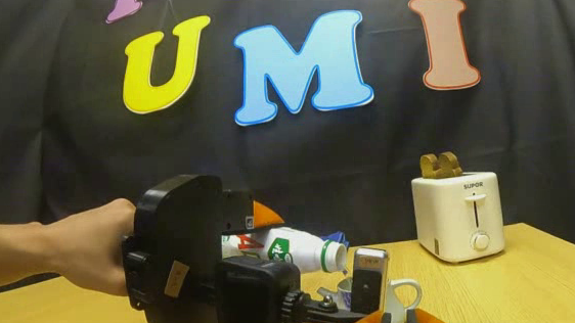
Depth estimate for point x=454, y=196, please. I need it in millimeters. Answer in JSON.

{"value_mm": 464}

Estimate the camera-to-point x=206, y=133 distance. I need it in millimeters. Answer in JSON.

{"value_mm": 858}

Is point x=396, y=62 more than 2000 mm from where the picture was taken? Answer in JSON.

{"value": false}

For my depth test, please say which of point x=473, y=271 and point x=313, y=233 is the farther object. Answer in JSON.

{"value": "point x=313, y=233"}

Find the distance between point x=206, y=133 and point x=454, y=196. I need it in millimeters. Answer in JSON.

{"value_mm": 646}

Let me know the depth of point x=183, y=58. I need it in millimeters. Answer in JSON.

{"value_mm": 877}

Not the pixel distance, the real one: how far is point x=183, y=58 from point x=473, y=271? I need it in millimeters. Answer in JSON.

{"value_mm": 924}

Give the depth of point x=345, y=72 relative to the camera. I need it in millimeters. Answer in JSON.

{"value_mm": 773}

